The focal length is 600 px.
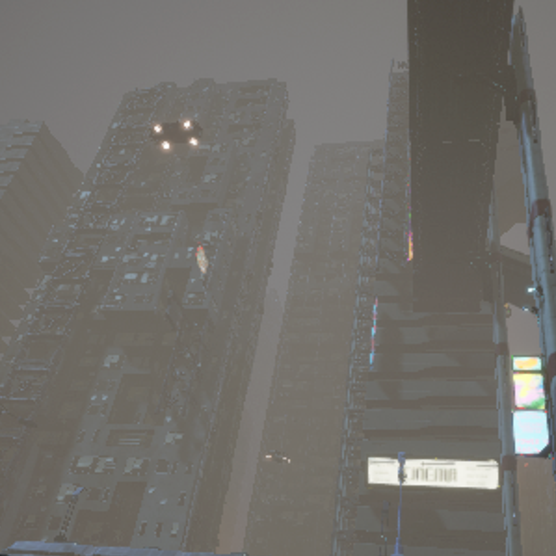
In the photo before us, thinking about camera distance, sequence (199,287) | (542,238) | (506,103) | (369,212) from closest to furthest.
(542,238)
(506,103)
(199,287)
(369,212)

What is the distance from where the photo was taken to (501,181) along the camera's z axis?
7271 centimetres

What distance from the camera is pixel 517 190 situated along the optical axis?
75.7 meters

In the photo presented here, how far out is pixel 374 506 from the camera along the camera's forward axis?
45.7 meters

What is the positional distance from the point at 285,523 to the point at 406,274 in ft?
114

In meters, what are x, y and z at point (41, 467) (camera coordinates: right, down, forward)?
(-22.97, 18.58, 56.66)

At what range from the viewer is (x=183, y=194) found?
78.6 meters

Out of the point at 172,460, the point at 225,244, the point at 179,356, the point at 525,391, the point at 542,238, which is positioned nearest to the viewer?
the point at 525,391

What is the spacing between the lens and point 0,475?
53.7 m

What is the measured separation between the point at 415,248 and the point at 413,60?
1601 centimetres

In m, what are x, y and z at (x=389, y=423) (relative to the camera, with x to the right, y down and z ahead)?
(9.60, 12.51, 49.29)

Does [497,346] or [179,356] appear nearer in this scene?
[497,346]

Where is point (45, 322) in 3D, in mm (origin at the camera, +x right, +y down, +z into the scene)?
(-25021, 5281, 66095)

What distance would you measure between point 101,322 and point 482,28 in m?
46.9

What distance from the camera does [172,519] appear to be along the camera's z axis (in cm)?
4992

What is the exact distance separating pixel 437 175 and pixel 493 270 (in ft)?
28.8

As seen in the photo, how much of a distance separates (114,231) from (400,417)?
41.5 metres

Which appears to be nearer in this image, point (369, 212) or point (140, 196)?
point (369, 212)

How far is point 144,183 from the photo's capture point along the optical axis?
84040 millimetres

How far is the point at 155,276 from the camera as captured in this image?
67.3 m

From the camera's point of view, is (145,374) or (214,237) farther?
(214,237)

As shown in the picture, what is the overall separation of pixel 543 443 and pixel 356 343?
42.6m

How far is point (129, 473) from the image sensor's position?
178 feet
